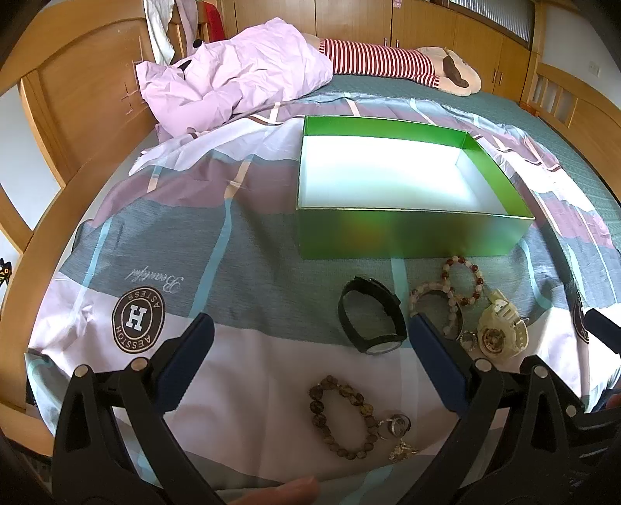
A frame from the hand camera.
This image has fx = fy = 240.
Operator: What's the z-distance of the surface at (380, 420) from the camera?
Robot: 14.8 cm
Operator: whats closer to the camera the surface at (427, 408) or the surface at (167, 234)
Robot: the surface at (427, 408)
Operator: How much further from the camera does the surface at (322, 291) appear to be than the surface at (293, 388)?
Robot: 5.6 cm
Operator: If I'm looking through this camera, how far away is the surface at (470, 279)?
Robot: 22.2 cm
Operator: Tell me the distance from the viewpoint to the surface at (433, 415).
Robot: 14.5 cm
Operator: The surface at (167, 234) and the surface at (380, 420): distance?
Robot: 31.7 cm
